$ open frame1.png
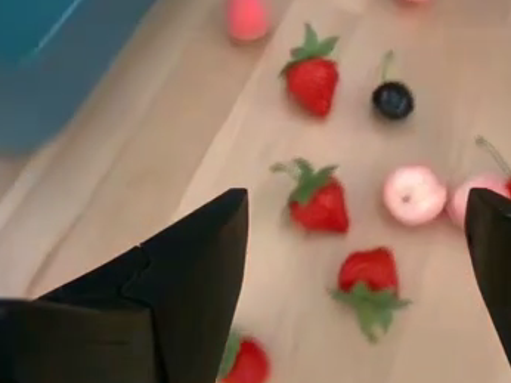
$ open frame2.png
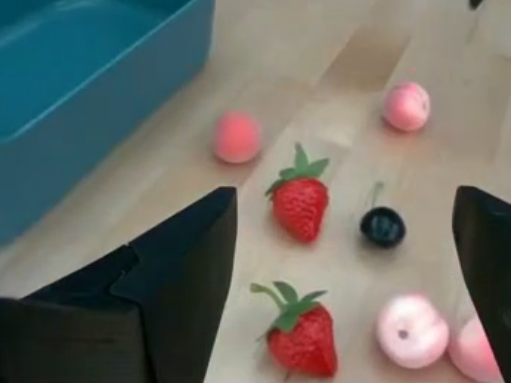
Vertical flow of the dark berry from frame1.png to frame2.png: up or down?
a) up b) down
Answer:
b)
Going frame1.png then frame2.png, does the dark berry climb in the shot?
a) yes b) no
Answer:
b)
